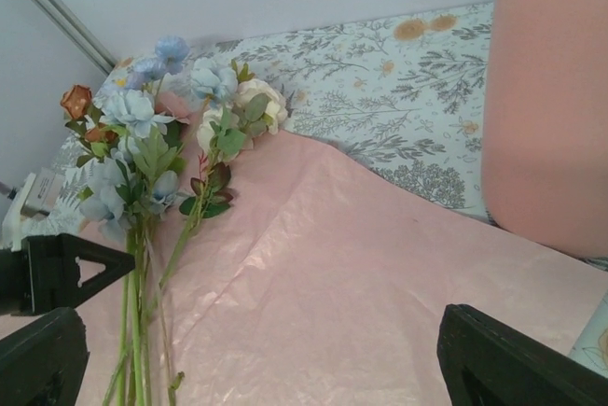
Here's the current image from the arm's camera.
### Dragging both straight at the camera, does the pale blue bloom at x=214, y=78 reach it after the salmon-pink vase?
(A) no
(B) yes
B

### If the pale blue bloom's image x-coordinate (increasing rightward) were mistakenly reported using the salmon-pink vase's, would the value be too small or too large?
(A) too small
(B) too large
B

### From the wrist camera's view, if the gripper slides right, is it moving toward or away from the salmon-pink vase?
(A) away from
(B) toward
B

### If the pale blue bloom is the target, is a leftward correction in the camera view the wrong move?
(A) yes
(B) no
B

